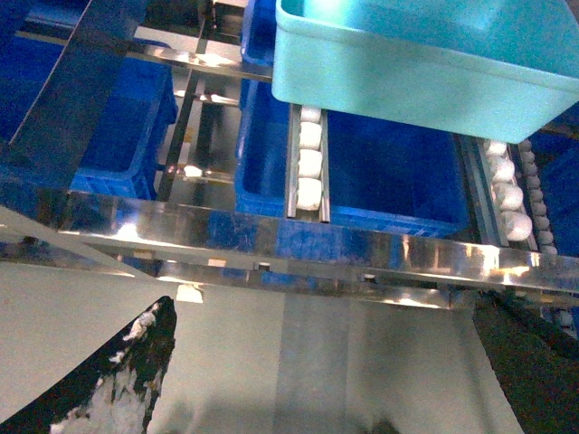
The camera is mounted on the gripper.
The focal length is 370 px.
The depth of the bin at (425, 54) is 31.3 centimeters.
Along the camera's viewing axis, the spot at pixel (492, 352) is 9.5 centimeters out.
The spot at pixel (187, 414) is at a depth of 78.8 centimeters.
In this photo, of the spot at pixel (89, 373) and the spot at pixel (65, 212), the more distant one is the spot at pixel (65, 212).
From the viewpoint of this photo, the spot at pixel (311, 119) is 39.6 centimeters away.
